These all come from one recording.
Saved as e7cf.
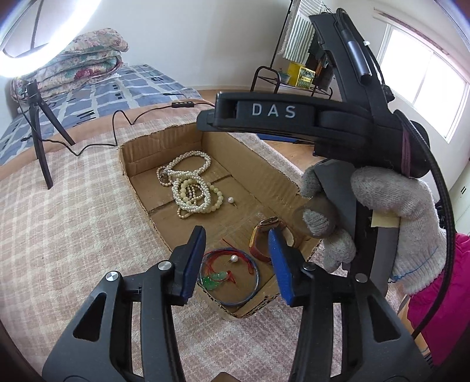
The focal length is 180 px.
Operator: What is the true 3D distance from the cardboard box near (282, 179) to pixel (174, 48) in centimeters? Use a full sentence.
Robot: The Euclidean distance from the cardboard box near (282, 179) to pixel (174, 48) measures 161.1 cm.
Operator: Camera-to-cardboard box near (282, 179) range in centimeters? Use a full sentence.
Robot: In this image, the depth of the cardboard box near (282, 179) is roughly 24.9 cm.
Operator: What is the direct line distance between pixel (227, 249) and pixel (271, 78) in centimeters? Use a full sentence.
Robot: Pixel (227, 249) and pixel (271, 78) are 206.1 cm apart.
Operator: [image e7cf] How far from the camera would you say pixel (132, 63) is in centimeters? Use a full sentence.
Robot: The depth of pixel (132, 63) is 103.7 cm.
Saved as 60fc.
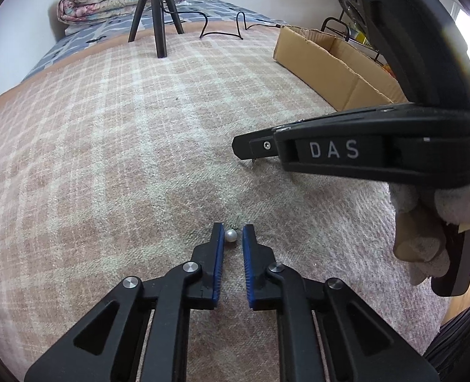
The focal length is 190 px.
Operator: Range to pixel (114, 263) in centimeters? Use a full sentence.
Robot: By my estimate, pixel (114, 263) is 10.0 cm from the camera.
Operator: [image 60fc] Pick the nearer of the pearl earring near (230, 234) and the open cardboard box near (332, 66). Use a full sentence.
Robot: Measured from the camera, the closer of the pearl earring near (230, 234) and the open cardboard box near (332, 66) is the pearl earring.
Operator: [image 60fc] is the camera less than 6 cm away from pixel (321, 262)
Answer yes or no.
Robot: no
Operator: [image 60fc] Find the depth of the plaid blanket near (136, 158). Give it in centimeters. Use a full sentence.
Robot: Looking through the camera, the plaid blanket near (136, 158) is about 13.8 cm away.
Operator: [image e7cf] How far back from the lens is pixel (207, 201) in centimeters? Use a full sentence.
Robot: The photo places pixel (207, 201) at a depth of 24.2 cm.
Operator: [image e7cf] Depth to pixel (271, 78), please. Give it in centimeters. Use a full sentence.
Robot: In camera coordinates, pixel (271, 78) has a depth of 176.7 cm.
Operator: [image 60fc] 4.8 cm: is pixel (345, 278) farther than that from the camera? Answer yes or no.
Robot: yes
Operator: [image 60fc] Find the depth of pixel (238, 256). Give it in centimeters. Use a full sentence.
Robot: The camera sees pixel (238, 256) at a depth of 11.6 cm.
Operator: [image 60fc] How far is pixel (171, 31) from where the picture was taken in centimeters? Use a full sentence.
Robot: The camera is separated from pixel (171, 31) by 30.6 cm.
